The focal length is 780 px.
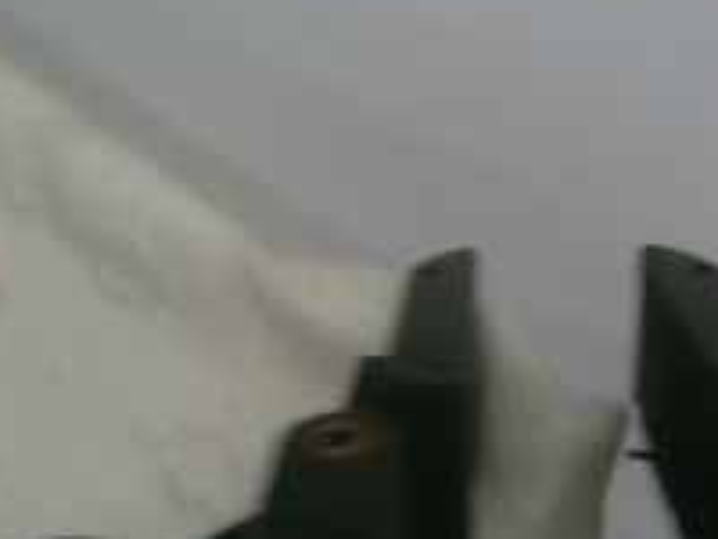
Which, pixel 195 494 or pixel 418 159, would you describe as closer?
pixel 195 494

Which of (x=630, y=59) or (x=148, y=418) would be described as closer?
(x=148, y=418)

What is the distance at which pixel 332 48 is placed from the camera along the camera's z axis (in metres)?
0.21

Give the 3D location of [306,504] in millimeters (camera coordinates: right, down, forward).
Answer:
(-4, 19, 63)

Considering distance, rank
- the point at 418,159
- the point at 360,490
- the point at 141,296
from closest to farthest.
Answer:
the point at 360,490
the point at 141,296
the point at 418,159

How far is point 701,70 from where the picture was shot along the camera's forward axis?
201 millimetres

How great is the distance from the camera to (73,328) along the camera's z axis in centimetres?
14.9

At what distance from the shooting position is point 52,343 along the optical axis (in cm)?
14.7

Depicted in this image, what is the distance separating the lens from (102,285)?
0.16 meters

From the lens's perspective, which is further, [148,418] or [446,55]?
[446,55]

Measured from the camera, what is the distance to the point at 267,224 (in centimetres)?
18.3

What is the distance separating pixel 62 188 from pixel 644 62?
0.481ft

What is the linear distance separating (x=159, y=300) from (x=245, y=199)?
43 millimetres

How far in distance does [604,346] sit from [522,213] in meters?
0.04

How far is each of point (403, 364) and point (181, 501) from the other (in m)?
0.06

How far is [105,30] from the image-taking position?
0.22 meters

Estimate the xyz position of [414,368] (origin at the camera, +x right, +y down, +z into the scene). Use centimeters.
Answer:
(0.6, 1.0, 7.8)

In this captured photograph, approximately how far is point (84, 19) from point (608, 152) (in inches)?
5.67

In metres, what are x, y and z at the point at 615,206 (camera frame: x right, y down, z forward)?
(0.062, -0.015, 0.181)

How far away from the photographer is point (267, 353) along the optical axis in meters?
0.14

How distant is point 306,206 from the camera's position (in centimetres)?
18.6

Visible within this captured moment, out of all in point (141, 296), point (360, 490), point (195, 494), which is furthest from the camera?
point (141, 296)

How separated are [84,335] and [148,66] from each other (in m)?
0.09
